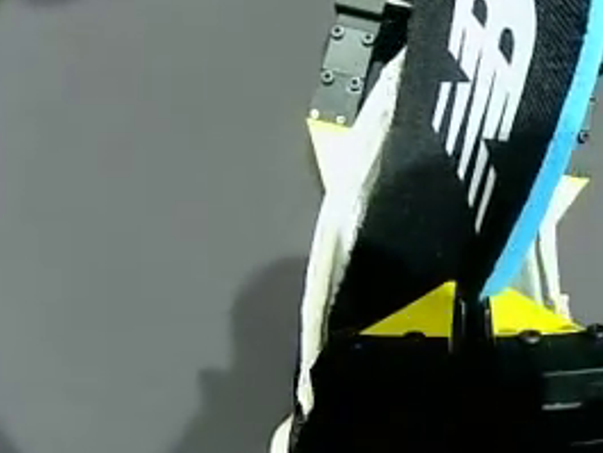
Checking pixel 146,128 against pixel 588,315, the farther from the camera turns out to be pixel 146,128.
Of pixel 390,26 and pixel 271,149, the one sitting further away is pixel 271,149.
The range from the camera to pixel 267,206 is twenty-five centimetres.
